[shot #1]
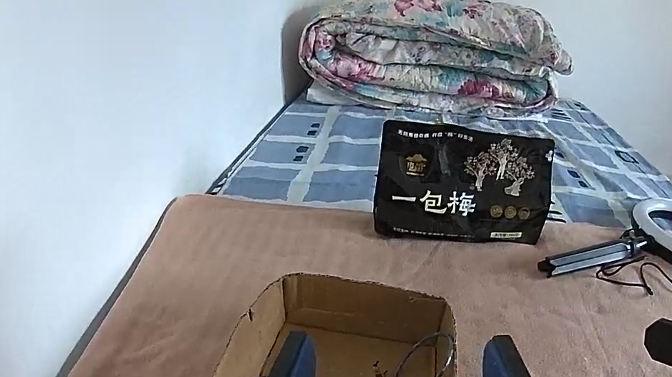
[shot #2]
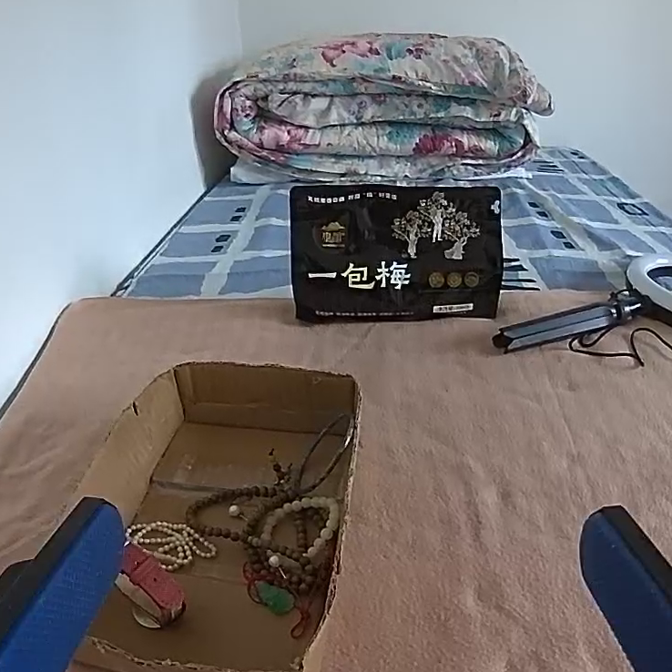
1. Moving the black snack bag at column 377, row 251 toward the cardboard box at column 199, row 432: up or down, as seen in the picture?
down
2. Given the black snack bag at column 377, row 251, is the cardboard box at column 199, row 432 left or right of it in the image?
left
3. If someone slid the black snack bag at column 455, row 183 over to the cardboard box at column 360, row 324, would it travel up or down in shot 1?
down
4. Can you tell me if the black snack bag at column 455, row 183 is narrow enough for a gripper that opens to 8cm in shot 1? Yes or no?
no
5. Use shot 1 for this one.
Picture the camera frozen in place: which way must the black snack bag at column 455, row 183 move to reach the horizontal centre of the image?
left
